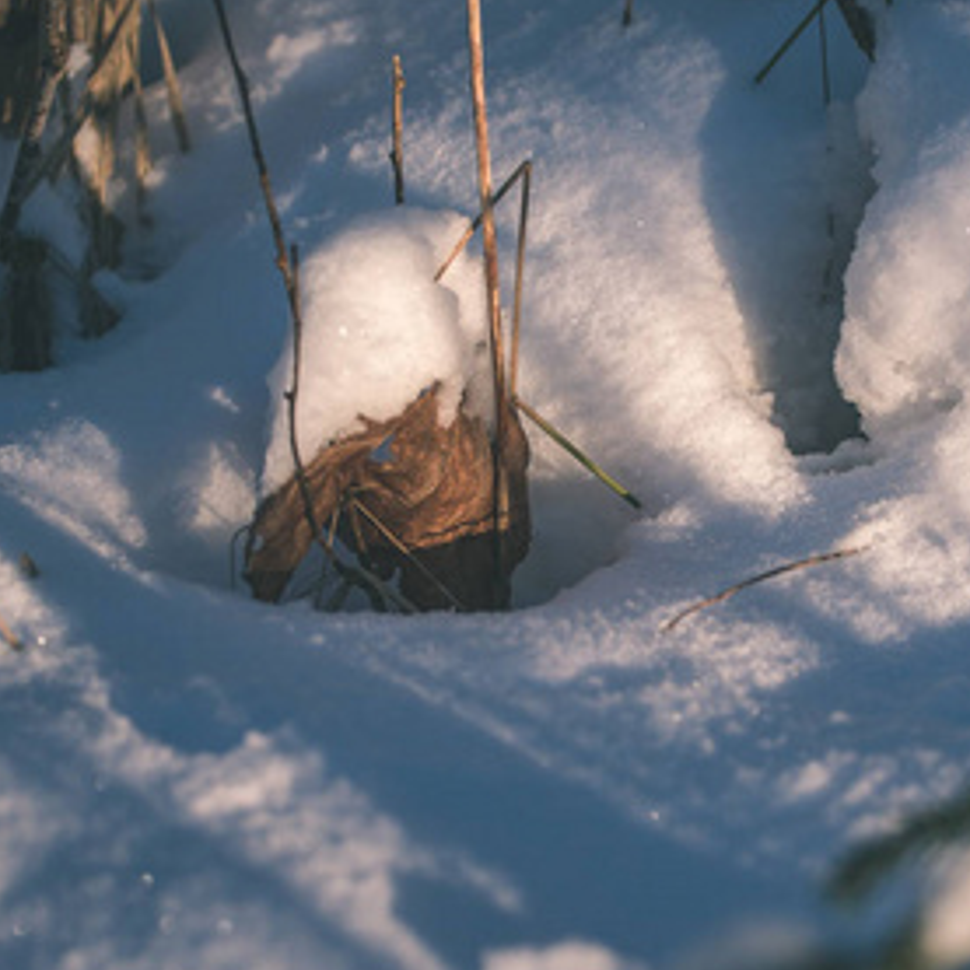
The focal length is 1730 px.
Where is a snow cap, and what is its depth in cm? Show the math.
Location: (372, 334)
Edges: (271, 492), (442, 215)
Apparent size = √((442 − 271)² + (492 − 215)²) = 326 px
True size ≈ 12.0 cm
Distance from the camera = focal length × true size ÷ apparent size = 1730 × 12.0 ÷ 326 = 63.7 cm
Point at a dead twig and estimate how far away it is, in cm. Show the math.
Location: (765, 579)
Edges: (663, 625), (866, 548)
Apparent size = √((866 − 663)² + (625 − 548)²) = 217 px
True size ≈ 7.6 cm
Distance from the camera = focal length × true size ÷ apparent size = 1730 × 7.6 ÷ 217 = 60.6 cm
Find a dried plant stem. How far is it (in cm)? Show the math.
Location: (520, 285)
Edges: (513, 397), (527, 162)
Apparent size = √((527 − 513)² + (397 − 162)²) = 235 px
True size ≈ 9.0 cm
Distance from the camera = focal length × true size ÷ apparent size = 1730 × 9.0 ÷ 235 = 66.3 cm
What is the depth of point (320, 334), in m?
0.631
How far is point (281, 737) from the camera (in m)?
0.507
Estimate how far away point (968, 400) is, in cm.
65.5
